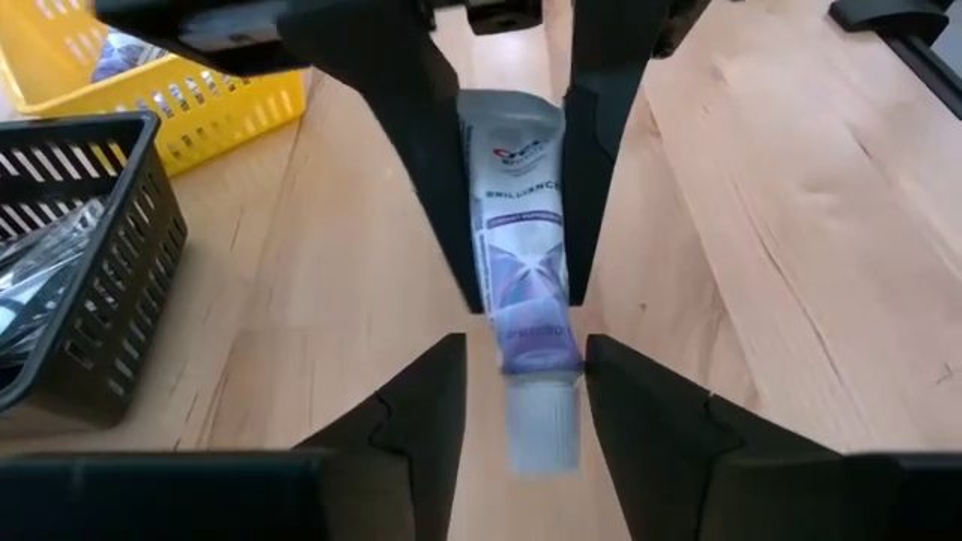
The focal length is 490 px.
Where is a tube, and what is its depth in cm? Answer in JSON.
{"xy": [513, 125], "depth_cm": 11.7}
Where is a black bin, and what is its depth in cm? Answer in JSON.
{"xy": [78, 158], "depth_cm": 18.0}
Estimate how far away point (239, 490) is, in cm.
3.5
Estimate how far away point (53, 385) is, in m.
0.126
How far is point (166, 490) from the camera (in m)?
0.035
